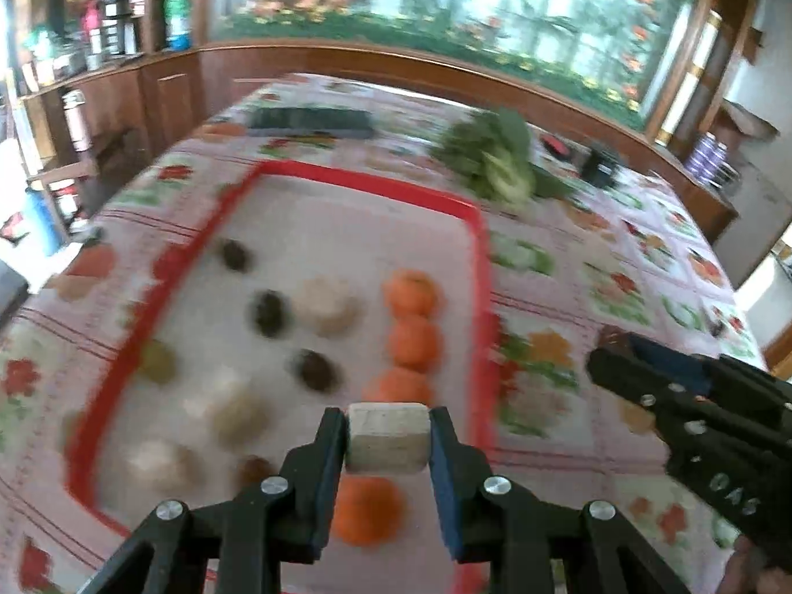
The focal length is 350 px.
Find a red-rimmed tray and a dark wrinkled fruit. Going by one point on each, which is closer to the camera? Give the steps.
Red-rimmed tray: pixel (93, 434), depth: about 13.5 cm
Dark wrinkled fruit: pixel (317, 372), depth: about 18.5 cm
Compare the depths: 13.5 < 18.5
Closer to the camera: red-rimmed tray
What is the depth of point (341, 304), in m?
0.198
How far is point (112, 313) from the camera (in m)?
0.193
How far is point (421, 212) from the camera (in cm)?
29.6
